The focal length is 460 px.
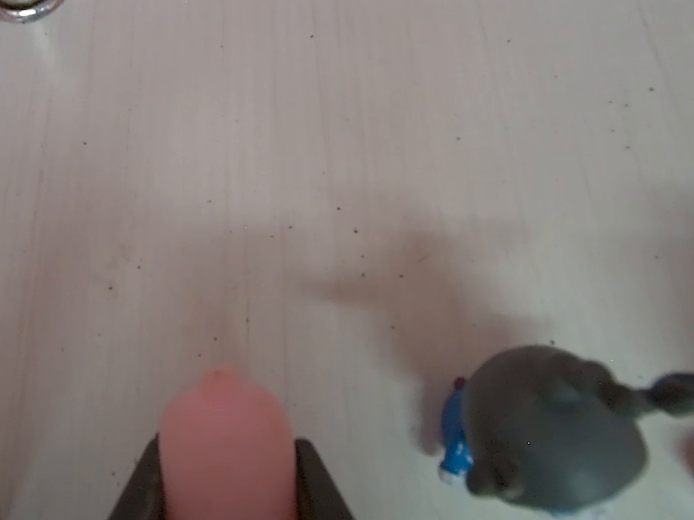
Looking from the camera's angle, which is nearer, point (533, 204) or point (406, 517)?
point (406, 517)

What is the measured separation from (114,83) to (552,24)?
0.15 meters

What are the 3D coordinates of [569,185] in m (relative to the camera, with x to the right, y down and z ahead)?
(0.063, -0.022, 0.157)

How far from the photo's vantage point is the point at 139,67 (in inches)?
5.22

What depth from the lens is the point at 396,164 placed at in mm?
145

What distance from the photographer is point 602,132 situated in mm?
164

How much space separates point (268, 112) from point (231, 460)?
95 mm

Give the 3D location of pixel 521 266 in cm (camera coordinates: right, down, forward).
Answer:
(4.6, 0.1, 14.7)

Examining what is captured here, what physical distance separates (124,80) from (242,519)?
11.8 cm

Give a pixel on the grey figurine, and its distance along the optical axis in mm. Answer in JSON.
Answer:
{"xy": [555, 431], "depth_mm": 95}

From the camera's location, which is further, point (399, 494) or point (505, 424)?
point (399, 494)

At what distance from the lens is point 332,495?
0.275 feet

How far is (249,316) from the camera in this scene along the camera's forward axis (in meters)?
0.12

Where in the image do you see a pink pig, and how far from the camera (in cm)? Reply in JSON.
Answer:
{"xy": [225, 486], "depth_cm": 8.4}

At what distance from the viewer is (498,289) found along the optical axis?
0.14 meters

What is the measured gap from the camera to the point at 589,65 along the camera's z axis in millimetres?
170

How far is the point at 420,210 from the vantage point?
0.14 meters
